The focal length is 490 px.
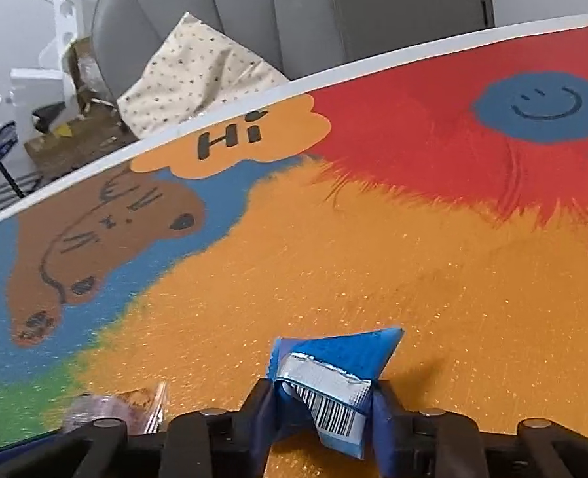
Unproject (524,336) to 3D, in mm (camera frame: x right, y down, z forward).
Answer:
(87, 36, 167)

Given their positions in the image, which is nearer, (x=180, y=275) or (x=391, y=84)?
(x=180, y=275)

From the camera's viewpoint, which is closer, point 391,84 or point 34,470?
point 34,470

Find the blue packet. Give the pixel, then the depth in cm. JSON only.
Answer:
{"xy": [332, 378], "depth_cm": 12.8}

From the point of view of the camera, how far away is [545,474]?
0.065 meters

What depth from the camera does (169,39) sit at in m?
0.846

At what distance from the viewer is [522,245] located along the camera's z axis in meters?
0.198

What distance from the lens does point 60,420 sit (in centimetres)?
21.0

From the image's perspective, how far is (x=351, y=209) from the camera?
25.2cm

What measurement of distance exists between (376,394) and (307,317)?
3.50 inches

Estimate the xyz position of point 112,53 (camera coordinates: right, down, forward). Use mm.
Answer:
(-348, -356, 843)

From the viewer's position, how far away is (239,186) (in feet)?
0.993

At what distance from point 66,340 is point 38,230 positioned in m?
0.150

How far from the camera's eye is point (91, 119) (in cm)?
152.5

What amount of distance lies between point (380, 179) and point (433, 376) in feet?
0.411

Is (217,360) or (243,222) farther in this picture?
(243,222)

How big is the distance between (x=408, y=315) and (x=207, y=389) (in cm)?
8.9

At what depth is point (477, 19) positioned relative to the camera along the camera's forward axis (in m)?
1.716
